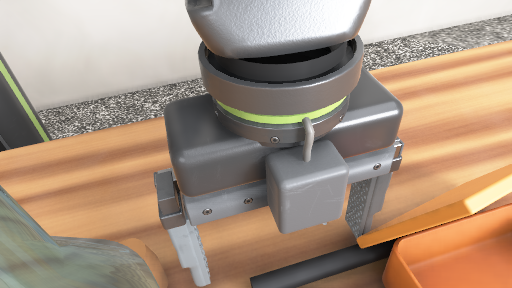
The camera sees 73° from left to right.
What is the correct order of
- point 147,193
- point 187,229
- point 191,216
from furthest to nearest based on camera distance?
point 147,193, point 187,229, point 191,216

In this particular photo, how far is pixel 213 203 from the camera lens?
166 mm

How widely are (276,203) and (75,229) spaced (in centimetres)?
22.5

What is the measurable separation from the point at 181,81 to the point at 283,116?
1837 mm

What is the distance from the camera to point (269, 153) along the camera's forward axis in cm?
15.4

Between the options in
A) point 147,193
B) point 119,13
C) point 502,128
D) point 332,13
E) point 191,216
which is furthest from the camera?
point 119,13

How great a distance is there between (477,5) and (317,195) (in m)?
2.553

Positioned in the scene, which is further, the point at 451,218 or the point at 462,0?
the point at 462,0

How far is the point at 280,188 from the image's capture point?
14.1cm

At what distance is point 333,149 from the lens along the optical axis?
15.2 centimetres

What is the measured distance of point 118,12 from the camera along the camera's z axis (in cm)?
158.4

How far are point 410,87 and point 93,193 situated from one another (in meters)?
0.374

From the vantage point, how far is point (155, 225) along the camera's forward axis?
0.296 metres

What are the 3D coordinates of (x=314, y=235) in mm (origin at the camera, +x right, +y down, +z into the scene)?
(47, 74, 279)

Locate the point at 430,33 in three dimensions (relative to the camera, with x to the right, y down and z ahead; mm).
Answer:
(1072, -679, 2135)

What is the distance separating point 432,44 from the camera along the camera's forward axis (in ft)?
6.658

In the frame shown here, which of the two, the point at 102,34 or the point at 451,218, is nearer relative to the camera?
the point at 451,218

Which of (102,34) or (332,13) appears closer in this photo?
(332,13)

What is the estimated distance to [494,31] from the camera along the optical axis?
210.2 centimetres

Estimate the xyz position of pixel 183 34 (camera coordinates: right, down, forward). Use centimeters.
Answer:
(-36.2, -54.6, 173.3)

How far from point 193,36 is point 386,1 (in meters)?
1.091

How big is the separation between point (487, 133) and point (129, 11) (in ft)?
5.250

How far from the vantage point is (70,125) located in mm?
1658
